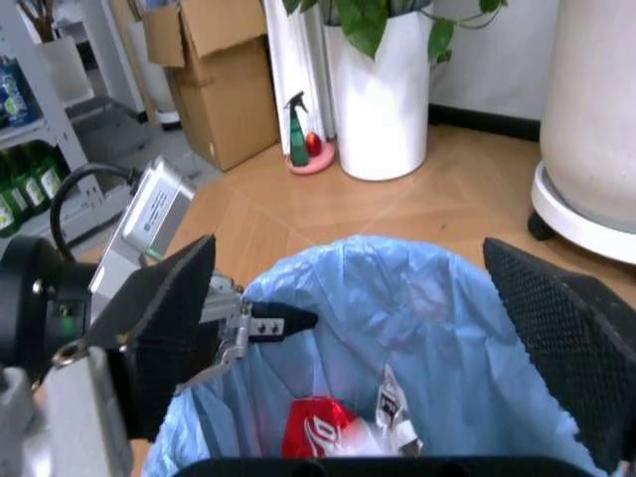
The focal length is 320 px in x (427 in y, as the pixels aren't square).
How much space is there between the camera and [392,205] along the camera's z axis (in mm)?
1076

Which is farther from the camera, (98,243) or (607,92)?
(98,243)

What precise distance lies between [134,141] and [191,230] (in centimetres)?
123.0

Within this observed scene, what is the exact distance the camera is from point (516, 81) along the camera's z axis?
1.178m

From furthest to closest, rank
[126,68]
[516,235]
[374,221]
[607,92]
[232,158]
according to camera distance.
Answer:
[126,68] → [232,158] → [374,221] → [516,235] → [607,92]

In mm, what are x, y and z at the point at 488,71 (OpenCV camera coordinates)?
(672, -491, 1232)

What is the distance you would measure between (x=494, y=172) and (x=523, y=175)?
8.6cm

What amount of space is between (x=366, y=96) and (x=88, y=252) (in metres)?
1.126

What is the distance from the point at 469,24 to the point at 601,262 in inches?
31.90

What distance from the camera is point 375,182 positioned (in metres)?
1.197

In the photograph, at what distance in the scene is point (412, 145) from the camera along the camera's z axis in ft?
3.803

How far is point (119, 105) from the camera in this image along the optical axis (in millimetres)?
2675

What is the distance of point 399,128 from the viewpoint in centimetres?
110.8

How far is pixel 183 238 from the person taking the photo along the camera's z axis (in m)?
1.155

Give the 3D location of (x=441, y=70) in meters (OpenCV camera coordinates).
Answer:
(0.543, -0.547, 1.368)

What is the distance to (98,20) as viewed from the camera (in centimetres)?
235.5

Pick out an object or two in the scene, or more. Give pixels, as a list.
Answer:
- red can [316, 433]

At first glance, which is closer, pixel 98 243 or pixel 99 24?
pixel 98 243
